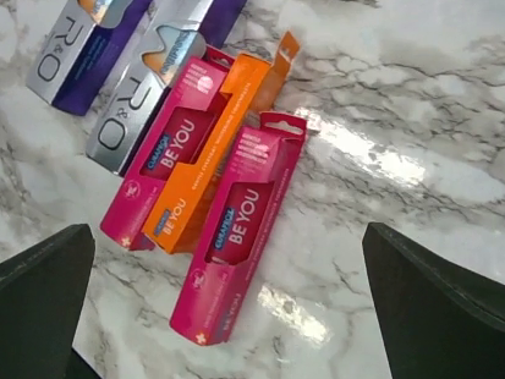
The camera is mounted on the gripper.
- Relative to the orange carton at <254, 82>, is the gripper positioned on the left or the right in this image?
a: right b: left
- b
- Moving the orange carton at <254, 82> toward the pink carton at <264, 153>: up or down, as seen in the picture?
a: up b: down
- b
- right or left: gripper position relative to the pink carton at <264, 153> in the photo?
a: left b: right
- a
